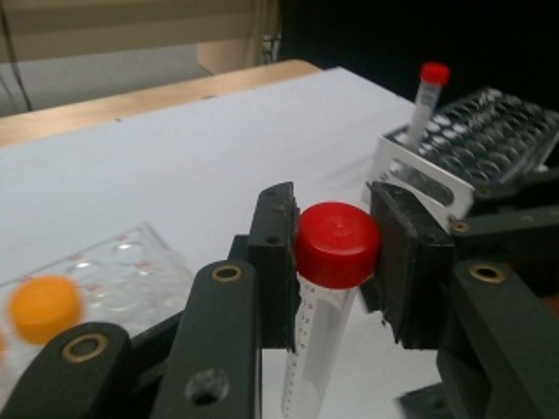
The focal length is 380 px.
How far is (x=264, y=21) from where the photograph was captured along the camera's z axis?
1.749 meters

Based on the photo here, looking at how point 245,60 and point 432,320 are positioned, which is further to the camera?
point 245,60

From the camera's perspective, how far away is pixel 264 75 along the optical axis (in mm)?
643

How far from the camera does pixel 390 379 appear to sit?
0.244 meters

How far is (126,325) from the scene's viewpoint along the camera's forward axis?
177 mm

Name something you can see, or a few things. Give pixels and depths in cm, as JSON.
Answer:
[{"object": "red-capped tube", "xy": [334, 262], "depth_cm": 9.2}]

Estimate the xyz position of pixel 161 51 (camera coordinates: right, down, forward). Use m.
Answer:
(-0.731, -0.983, 2.378)

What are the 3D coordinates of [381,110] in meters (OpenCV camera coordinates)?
(0.150, -0.145, 0.552)

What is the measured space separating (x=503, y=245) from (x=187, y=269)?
15.1 cm

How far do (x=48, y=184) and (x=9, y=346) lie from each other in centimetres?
26.6

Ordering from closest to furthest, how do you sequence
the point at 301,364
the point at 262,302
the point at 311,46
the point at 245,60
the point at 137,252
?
the point at 262,302 < the point at 301,364 < the point at 137,252 < the point at 311,46 < the point at 245,60

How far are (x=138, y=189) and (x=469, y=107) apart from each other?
360 millimetres

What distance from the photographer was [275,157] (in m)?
0.425

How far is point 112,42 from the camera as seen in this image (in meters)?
1.463

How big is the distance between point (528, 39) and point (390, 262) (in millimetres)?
997

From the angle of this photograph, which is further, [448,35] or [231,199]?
[448,35]

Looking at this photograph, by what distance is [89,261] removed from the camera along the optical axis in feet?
0.670

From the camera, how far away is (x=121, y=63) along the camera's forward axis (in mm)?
2164
